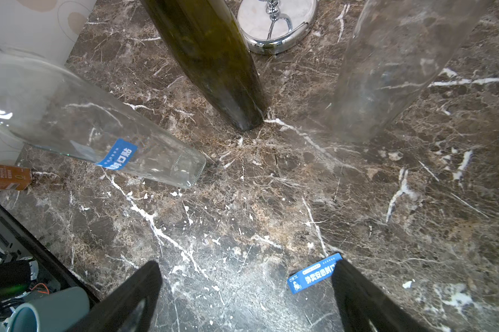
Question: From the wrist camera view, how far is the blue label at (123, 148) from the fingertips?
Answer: 0.15 m.

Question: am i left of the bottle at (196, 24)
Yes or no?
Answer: No.

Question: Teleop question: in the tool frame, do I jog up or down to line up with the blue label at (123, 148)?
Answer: Up.

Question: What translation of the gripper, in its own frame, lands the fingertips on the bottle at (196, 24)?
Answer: Left by 0.04 m; up by 0.11 m; forward by 0.12 m.

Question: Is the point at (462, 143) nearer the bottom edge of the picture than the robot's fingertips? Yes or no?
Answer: No.

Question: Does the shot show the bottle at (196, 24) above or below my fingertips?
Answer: Above.

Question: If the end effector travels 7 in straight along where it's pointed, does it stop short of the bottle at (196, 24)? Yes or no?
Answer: No.

